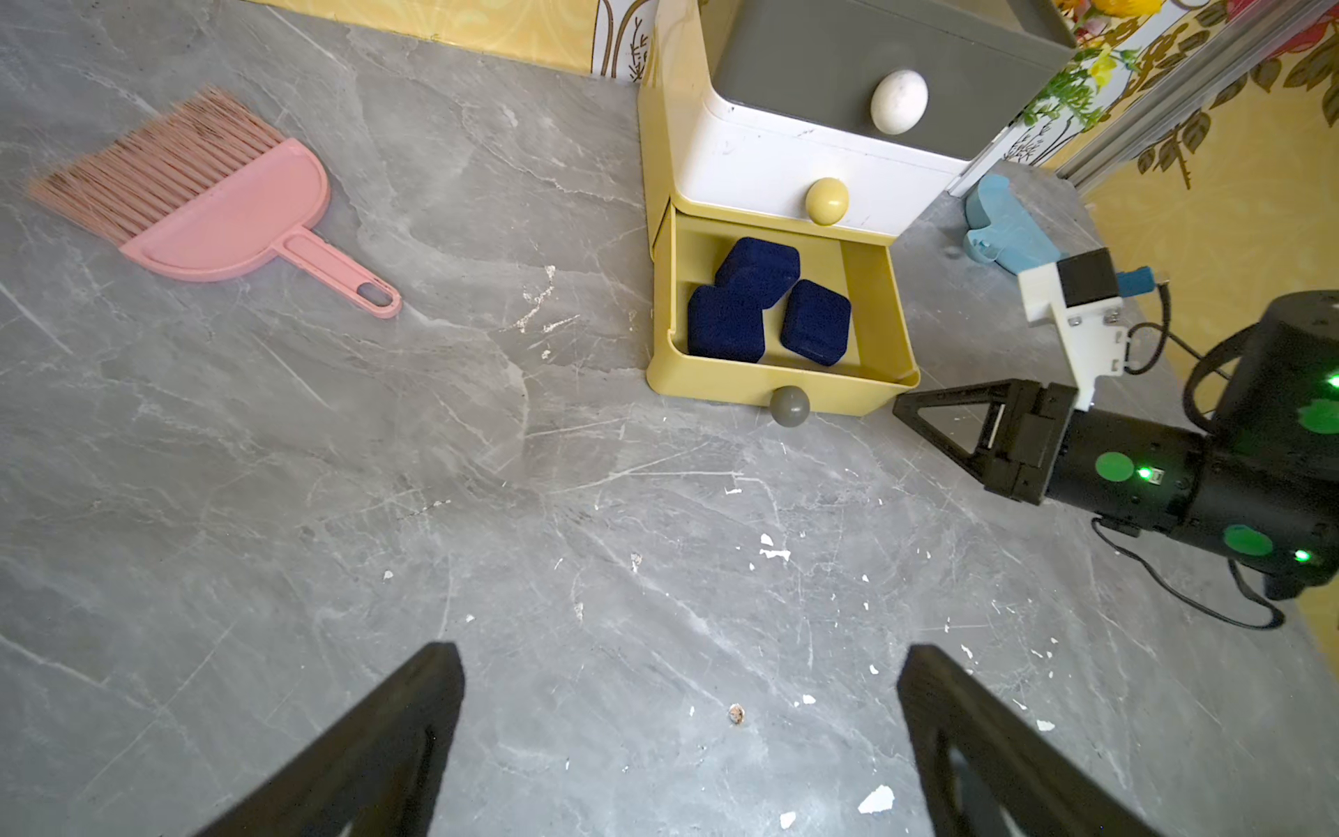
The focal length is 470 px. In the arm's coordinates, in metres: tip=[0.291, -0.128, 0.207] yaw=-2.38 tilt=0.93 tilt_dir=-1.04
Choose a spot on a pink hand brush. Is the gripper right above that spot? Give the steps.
Pink hand brush: at (217, 210)
Spot straight below the gripper: (570, 645)
Error right in the picture: about -0.250 m
Error up in the picture: about 0.241 m
Picture right, in the arm's axes = (cos(yaw), sin(yaw)) = (cos(-2.38), sin(-2.38)) = (-0.724, -0.690)
Picture up, in the arm's axes = (-sin(yaw), cos(yaw)) = (0.690, -0.724)
Move = error right * picture right + error up * picture up = -0.250 * (-0.724, -0.690) + 0.241 * (0.690, -0.724) = (0.347, -0.002) m
Goal = tip + move = (0.291, -0.128) + (0.347, -0.002) = (0.638, -0.130) m
Distance to move = sqrt(0.347^2 + (-0.002)^2) = 0.347 m
Lined up (within 0.02 m)? 0.347 >= 0.02, so no
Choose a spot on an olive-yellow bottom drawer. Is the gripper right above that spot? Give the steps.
Olive-yellow bottom drawer: at (724, 384)
Spot straight below the gripper: (570, 645)
Error right in the picture: about 0.093 m
Error up in the picture: about 0.161 m
Picture right, in the arm's axes = (cos(yaw), sin(yaw)) = (cos(-2.38), sin(-2.38)) = (-0.724, -0.690)
Picture up, in the arm's axes = (-sin(yaw), cos(yaw)) = (0.690, -0.724)
Move = error right * picture right + error up * picture up = 0.093 * (-0.724, -0.690) + 0.161 * (0.690, -0.724) = (0.044, -0.181) m
Goal = tip + move = (0.291, -0.128) + (0.044, -0.181) = (0.335, -0.309) m
Distance to move = sqrt(0.044^2 + (-0.181)^2) = 0.186 m
Lined up (within 0.02 m)? 0.186 >= 0.02, so no
